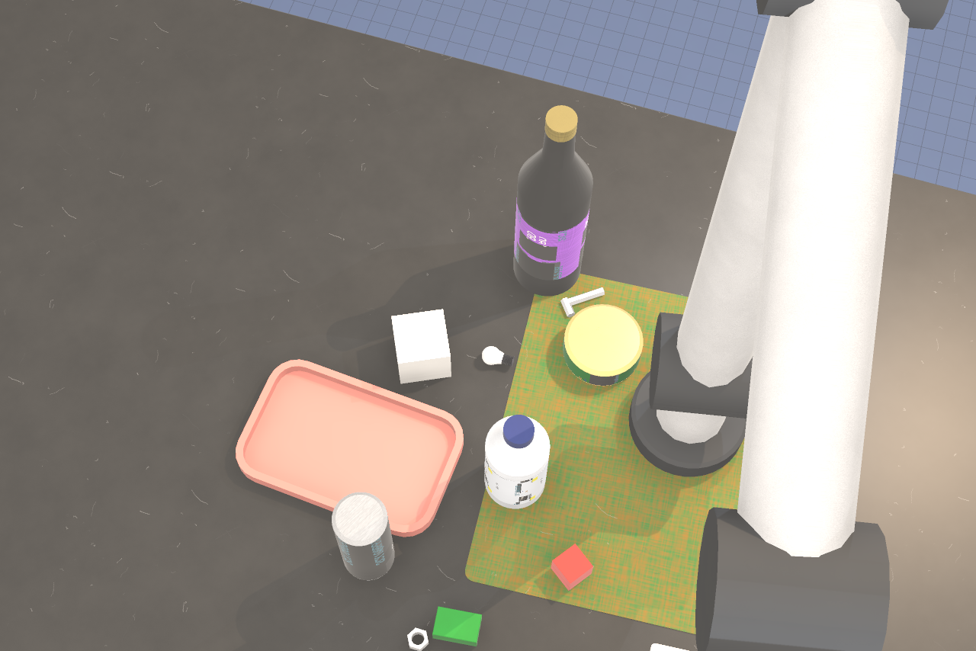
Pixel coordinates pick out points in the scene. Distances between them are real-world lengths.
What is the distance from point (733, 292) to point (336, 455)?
51.6 centimetres

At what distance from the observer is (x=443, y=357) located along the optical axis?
4.906ft

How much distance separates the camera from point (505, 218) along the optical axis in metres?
1.629

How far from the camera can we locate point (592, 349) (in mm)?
1522

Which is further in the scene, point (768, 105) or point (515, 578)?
point (515, 578)

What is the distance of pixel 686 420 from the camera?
1.426 meters

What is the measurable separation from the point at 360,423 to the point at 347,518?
0.196 meters

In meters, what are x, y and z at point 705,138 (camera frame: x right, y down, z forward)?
(0.256, -0.220, 1.676)

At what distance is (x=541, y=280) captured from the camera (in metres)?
1.554

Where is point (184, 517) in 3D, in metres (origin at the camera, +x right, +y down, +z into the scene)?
(-0.315, 0.199, 1.478)

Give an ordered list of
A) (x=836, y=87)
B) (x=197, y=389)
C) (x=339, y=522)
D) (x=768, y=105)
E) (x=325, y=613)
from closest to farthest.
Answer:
(x=836, y=87) < (x=768, y=105) < (x=339, y=522) < (x=325, y=613) < (x=197, y=389)

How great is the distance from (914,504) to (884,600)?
26.94 inches

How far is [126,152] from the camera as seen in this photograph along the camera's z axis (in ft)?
5.451

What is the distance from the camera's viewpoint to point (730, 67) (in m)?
2.476

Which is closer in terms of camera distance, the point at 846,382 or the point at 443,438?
the point at 846,382

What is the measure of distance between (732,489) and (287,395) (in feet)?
1.586

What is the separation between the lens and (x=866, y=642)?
2.771 feet
